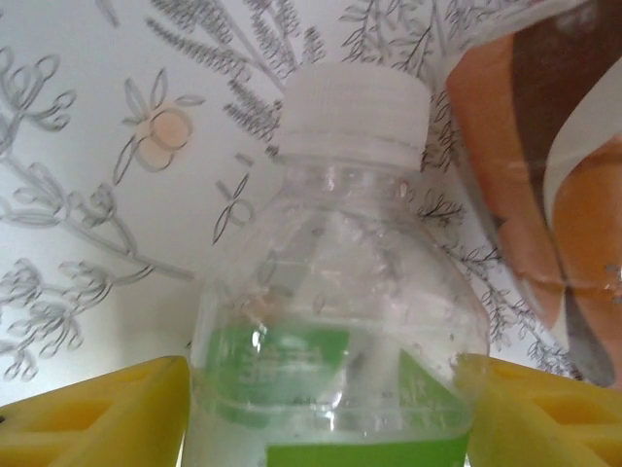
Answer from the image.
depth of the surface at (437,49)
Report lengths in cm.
around 11.8 cm

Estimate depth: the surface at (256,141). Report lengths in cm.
around 10.8 cm

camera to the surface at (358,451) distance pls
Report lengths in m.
around 0.067 m

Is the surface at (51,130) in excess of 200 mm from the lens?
no

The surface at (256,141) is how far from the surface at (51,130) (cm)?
around 5.2 cm

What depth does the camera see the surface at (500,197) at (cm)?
around 9.7 cm

